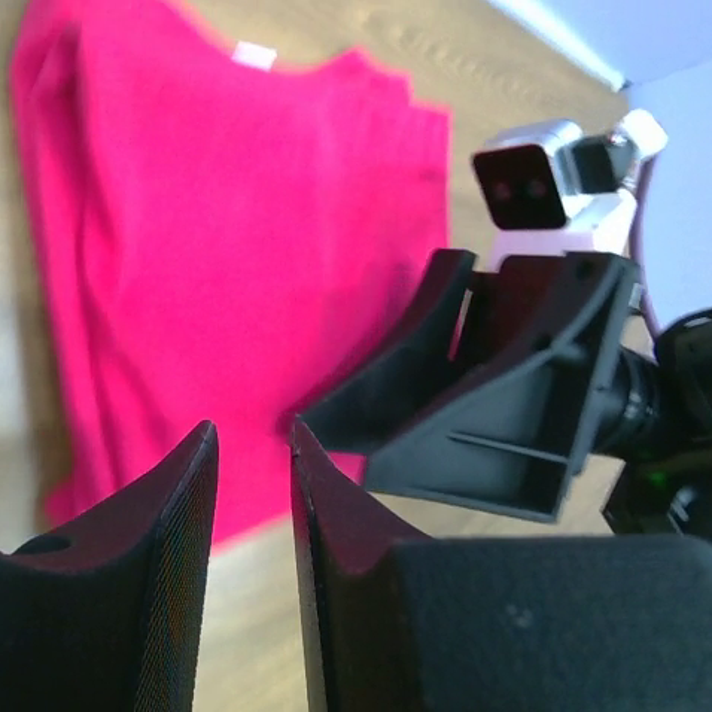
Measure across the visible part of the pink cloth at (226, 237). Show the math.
Actual size ≈ 20.5 cm
Edges: (218, 539), (231, 61)
Apparent size = √((231 - 218)² + (539 - 61)²) = 478 px
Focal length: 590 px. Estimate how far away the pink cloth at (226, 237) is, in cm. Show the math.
Distance = focal length · actual size / apparent size = 590 · 20.5 / 478 = 25.3 cm
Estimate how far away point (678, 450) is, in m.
0.28
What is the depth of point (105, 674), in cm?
6.2
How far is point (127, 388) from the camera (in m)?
0.22
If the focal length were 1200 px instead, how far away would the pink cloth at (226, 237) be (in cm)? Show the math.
Distance = focal length · actual size / apparent size = 1200 · 20.5 / 478 = 51.5 cm
